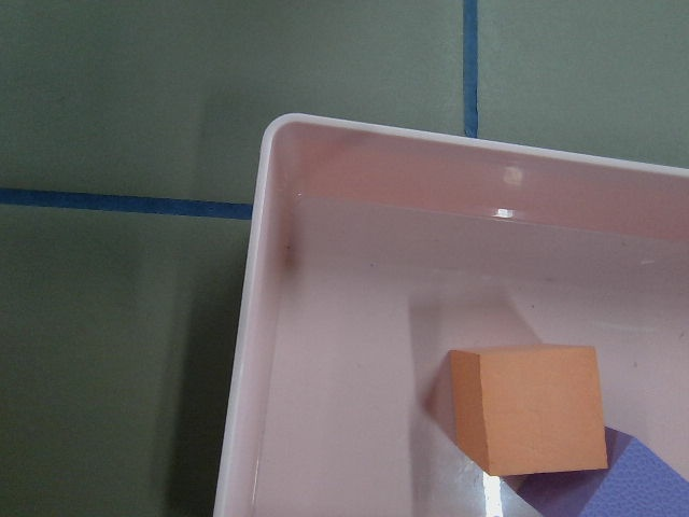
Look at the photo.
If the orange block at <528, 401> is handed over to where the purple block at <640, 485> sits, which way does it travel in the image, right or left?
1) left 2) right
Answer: 2)
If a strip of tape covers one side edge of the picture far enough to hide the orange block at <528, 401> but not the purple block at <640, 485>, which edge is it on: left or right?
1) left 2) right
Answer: 1)
